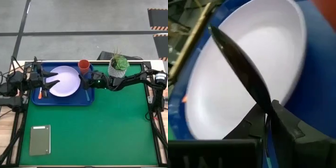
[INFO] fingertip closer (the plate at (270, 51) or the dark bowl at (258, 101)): dark bowl
